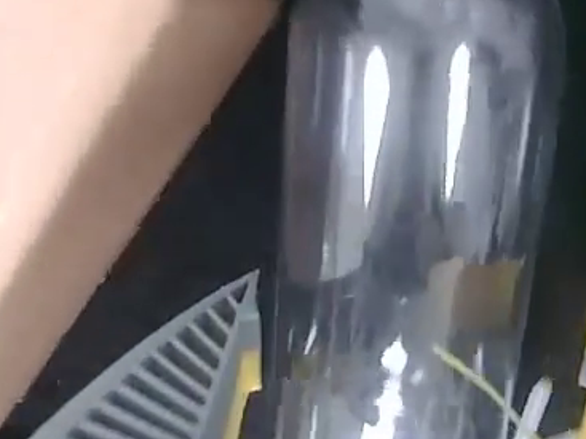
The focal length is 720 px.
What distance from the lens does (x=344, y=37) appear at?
0.435 ft

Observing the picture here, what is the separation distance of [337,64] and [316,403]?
6.5 centimetres

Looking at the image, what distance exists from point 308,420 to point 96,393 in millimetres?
42

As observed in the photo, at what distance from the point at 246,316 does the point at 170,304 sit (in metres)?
0.063

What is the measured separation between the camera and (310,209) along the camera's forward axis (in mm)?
142

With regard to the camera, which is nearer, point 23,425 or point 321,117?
point 321,117

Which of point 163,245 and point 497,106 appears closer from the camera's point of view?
point 497,106

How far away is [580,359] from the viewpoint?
0.165 meters

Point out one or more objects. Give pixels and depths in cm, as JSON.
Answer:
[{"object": "capless bottle", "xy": [412, 219], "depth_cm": 13.7}]

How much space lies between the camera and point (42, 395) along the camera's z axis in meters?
0.223

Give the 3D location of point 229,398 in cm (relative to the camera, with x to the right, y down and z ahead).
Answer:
(-1.1, 3.1, 13.0)

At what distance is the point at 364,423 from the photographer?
0.466 ft

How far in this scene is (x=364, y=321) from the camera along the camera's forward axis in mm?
141

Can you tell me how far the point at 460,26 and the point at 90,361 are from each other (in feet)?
0.476

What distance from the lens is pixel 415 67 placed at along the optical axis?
0.424ft

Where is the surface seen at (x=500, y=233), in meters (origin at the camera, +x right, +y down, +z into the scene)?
(0.042, 0.003, 0.143)

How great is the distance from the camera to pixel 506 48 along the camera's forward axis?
0.432 feet
